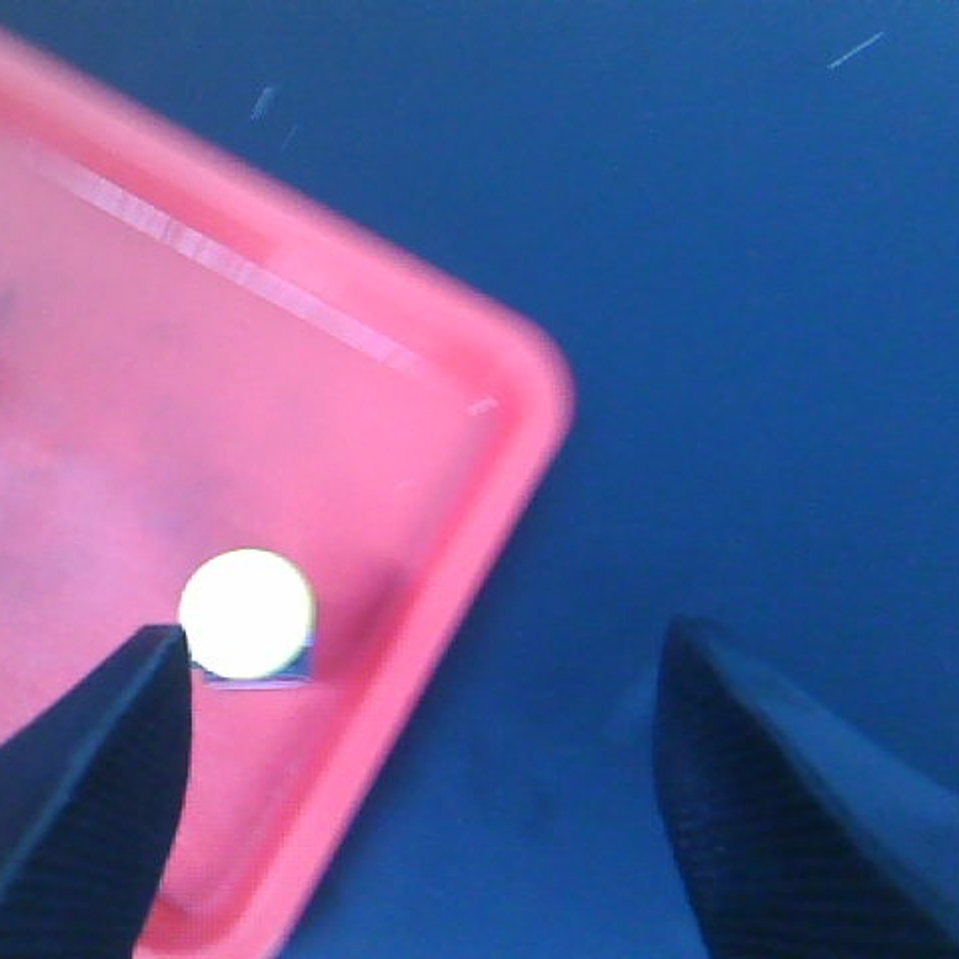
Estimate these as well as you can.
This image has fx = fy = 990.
How far is the red tray at (x=152, y=364) from me, looking through this camera?
Close to 39.7 cm.
Give the horizontal offset in the image from the fingertips to the red tray at (x=152, y=364).
For the red tray at (x=152, y=364): 10.5 cm left.
